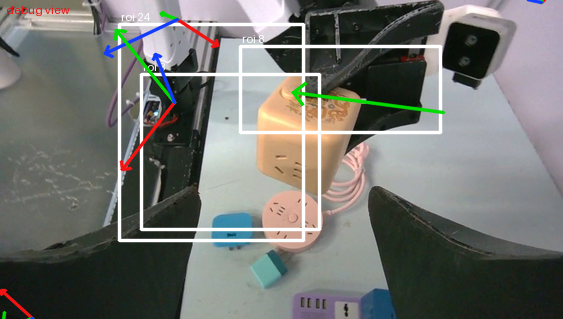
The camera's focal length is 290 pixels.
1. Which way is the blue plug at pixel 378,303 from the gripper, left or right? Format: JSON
{"answer": "right"}
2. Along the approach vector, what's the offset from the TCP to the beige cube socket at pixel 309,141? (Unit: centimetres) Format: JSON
{"answer_cm": 3.5}
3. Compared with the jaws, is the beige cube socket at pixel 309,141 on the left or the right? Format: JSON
{"answer": "right"}
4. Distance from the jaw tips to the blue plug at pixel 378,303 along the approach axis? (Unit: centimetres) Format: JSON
{"answer_cm": 0.7}
